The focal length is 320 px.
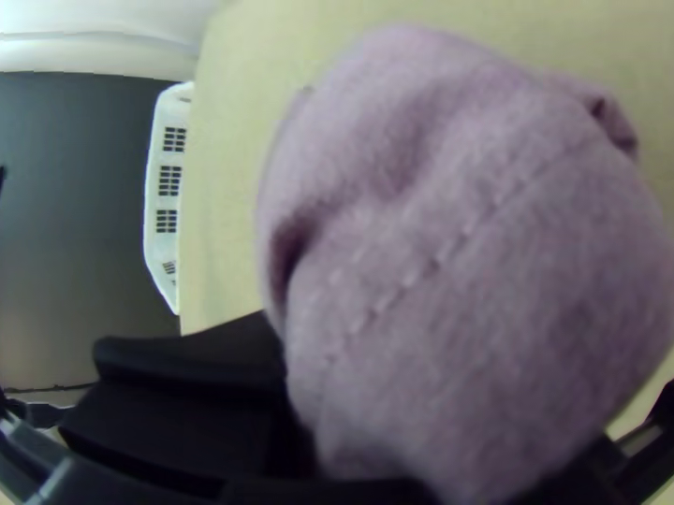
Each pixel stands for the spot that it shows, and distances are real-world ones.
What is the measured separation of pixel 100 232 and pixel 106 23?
1063 millimetres

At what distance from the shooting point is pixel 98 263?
1297mm

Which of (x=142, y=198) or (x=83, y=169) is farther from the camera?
(x=142, y=198)

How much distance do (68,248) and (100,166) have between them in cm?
43.7

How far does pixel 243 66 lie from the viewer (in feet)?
1.231

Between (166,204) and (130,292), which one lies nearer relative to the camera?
(166,204)

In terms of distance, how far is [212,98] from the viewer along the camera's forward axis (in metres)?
0.459

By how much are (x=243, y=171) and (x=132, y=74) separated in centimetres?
126.5

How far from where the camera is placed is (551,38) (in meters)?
0.123

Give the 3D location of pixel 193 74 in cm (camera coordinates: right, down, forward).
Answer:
(-62.0, -74.6, 111.9)

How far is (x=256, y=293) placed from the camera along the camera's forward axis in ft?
1.270

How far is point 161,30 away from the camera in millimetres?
624

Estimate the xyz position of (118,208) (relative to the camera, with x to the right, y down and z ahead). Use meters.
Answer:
(-1.065, -0.186, 1.295)

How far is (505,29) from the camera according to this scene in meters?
0.142

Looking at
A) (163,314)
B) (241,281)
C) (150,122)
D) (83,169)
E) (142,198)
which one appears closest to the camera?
(241,281)

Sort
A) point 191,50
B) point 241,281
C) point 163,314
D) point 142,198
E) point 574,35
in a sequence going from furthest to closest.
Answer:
point 163,314 > point 142,198 > point 191,50 > point 241,281 > point 574,35

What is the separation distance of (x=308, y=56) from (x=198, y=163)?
12.44 inches

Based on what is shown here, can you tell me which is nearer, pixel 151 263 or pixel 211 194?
pixel 211 194

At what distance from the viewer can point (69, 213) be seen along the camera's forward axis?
1.123 meters

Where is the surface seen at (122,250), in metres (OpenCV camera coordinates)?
(-1.084, 0.019, 1.369)

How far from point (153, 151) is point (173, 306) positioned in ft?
1.630

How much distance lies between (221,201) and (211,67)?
254 millimetres

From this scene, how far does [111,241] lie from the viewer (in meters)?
1.319
